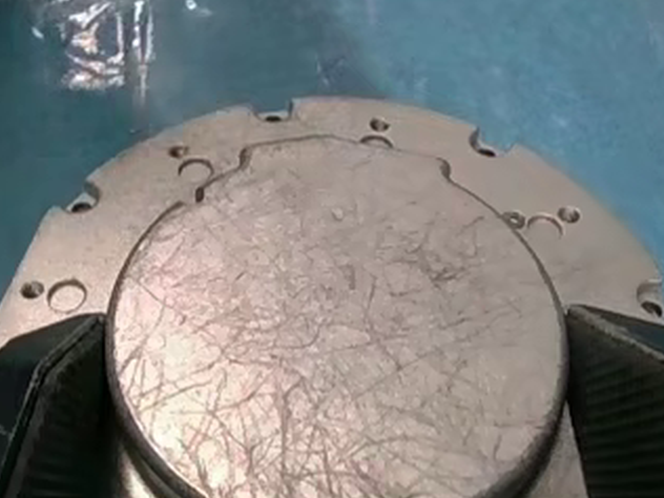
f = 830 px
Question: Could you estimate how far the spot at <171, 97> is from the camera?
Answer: 6.6 inches.

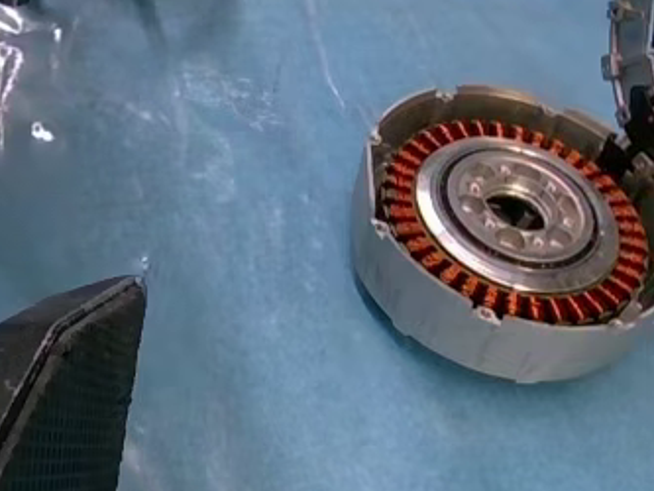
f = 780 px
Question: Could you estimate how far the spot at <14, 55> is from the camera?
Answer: 10.0 inches.

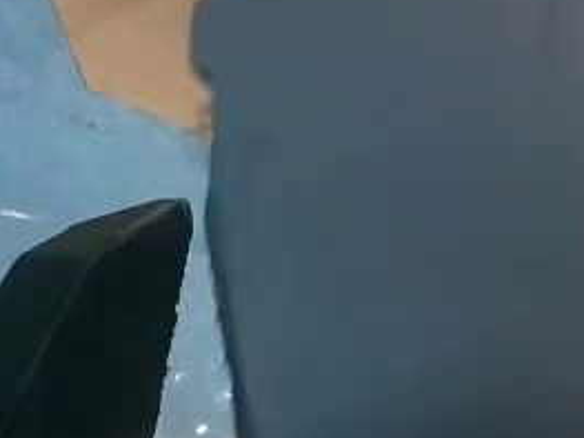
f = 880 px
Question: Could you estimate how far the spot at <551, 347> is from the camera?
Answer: 2.4 inches.

